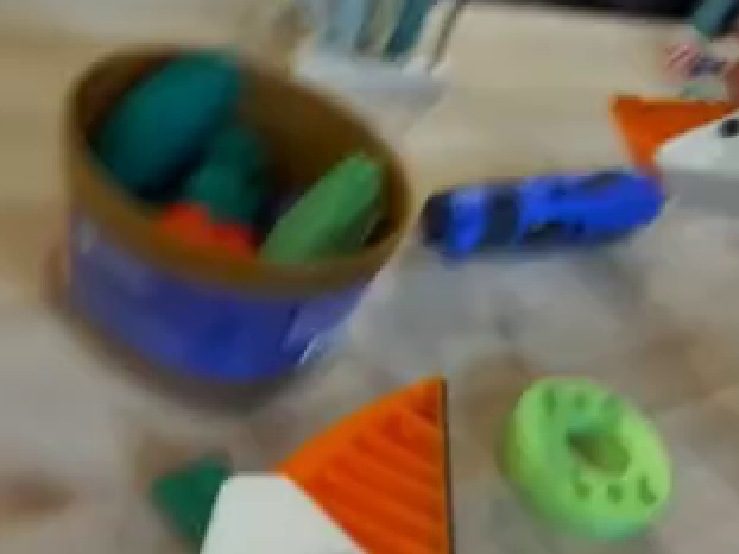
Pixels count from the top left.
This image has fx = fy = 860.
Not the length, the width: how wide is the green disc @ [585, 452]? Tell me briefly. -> Maybe 86 millimeters.
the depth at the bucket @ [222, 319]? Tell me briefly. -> It's roughly 316 millimeters from the lens.
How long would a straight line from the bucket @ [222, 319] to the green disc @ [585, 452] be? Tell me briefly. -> It comes to 207 millimeters.
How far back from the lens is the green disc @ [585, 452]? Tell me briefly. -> Around 442 millimeters.
